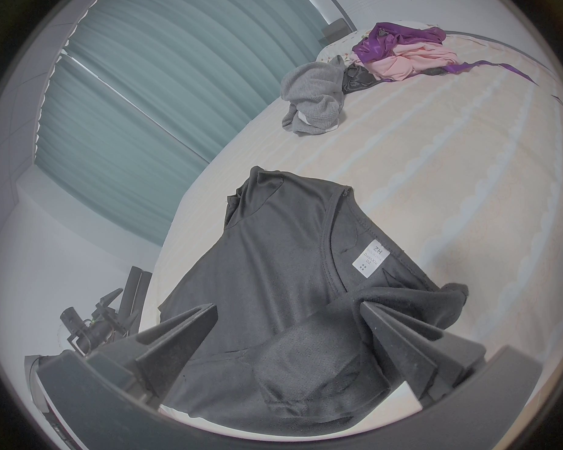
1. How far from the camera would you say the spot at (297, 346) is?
120 millimeters.
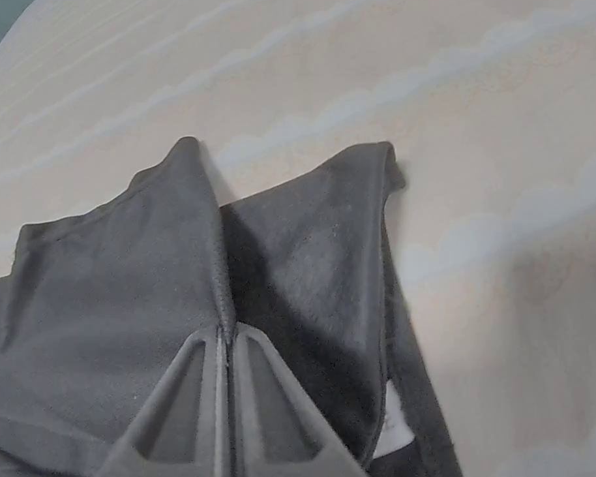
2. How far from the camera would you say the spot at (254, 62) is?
185 millimeters.
